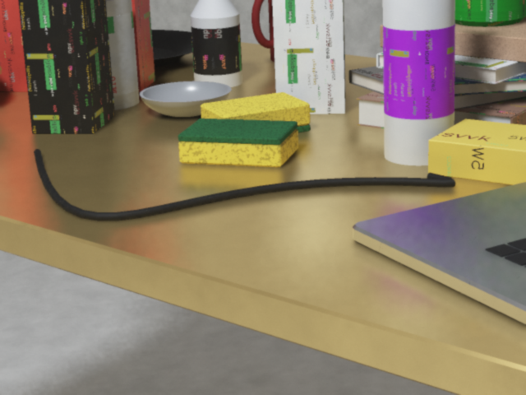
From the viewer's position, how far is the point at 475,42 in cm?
111.2

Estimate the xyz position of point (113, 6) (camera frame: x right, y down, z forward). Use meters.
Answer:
(-0.152, -0.195, 1.220)

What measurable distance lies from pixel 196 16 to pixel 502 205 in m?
0.547

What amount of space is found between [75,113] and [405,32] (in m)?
0.349

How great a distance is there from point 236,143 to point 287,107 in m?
0.109

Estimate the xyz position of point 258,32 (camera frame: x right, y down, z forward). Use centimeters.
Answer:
(-0.5, -19.4, 141.0)

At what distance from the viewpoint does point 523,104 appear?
1090 millimetres

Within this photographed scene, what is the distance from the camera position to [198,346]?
232.7 cm

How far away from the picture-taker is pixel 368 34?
150.04 inches

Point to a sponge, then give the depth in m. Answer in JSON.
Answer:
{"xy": [238, 142], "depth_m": 1.026}

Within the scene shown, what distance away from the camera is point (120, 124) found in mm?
1190

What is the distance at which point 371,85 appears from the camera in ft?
3.843

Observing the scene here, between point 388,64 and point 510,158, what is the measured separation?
0.442 feet

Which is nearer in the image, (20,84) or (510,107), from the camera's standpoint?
(510,107)

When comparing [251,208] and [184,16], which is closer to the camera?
[251,208]

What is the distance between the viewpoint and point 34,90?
1.155 m

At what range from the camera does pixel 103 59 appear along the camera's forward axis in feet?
3.887

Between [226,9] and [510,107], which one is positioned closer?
[510,107]
